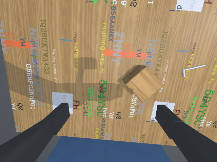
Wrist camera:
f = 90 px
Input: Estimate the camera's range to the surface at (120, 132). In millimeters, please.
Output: About 263 millimeters.
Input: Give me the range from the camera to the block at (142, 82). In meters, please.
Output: About 0.173 meters.
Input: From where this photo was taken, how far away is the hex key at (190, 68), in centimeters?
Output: About 21.4 centimeters.
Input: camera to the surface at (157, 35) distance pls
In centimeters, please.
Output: About 20.2 centimeters.
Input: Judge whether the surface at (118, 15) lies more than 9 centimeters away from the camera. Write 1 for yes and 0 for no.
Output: 1
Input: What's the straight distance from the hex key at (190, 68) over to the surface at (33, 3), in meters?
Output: About 0.386 meters.
